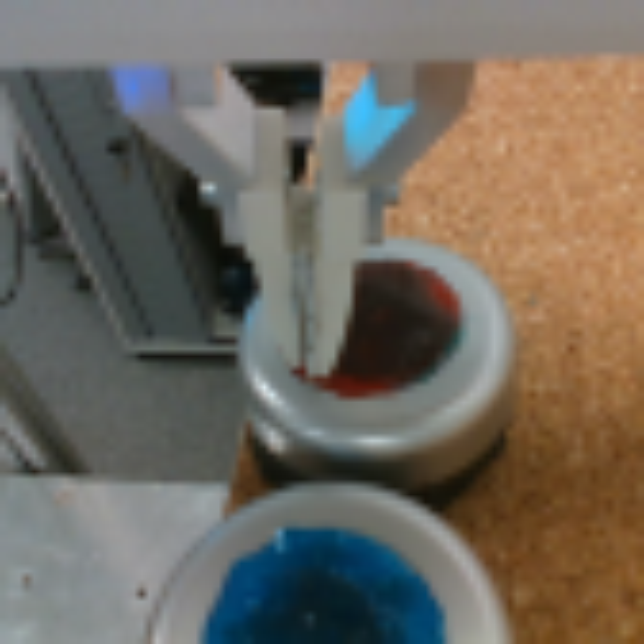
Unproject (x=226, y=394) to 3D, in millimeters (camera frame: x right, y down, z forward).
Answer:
(-222, 153, 1727)

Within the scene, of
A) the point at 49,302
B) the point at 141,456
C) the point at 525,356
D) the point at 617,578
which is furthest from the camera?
the point at 49,302

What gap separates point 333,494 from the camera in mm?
165

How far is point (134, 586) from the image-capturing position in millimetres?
655

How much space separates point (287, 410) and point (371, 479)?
0.081ft

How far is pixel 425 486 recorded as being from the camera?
7.50 inches

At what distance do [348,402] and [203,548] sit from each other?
0.045 m

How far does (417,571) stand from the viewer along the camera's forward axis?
147 mm

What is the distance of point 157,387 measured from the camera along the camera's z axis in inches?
69.63

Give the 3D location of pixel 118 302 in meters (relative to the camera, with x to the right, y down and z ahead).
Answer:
(-0.439, -0.043, 1.682)

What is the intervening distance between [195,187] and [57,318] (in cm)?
59.1

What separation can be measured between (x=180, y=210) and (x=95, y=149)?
19.6 centimetres

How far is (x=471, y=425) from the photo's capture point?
0.183 metres

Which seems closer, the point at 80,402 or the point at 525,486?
the point at 525,486

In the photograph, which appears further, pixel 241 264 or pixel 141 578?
pixel 241 264

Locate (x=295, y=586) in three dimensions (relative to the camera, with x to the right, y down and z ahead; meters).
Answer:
(-0.006, 0.048, 0.146)

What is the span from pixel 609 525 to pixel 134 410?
5.328ft

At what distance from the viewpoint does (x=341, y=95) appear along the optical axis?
32.1 cm

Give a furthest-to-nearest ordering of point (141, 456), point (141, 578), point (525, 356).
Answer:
1. point (141, 456)
2. point (141, 578)
3. point (525, 356)

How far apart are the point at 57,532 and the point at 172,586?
23.40 inches

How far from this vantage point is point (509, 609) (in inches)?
7.20

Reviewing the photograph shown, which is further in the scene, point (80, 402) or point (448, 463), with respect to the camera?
point (80, 402)

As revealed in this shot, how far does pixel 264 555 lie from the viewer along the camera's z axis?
151 mm
